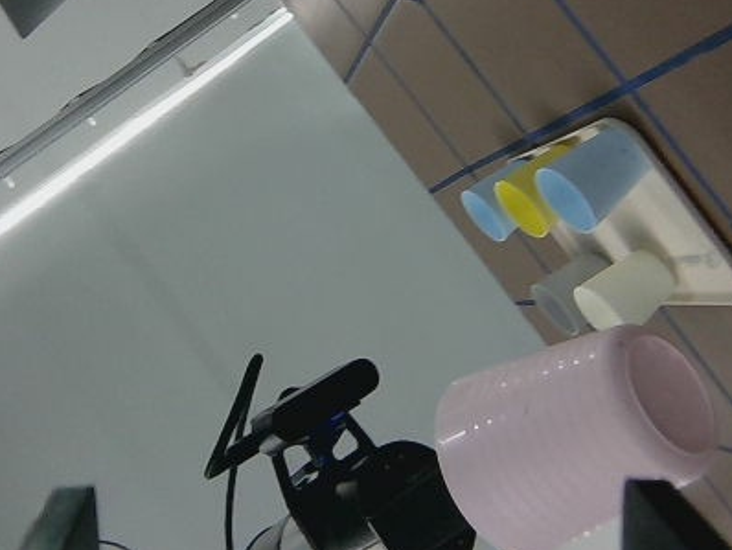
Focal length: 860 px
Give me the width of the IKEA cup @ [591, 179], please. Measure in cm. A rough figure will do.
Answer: 7
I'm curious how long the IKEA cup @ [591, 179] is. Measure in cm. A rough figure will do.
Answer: 10
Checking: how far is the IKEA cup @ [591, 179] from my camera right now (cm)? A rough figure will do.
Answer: 79
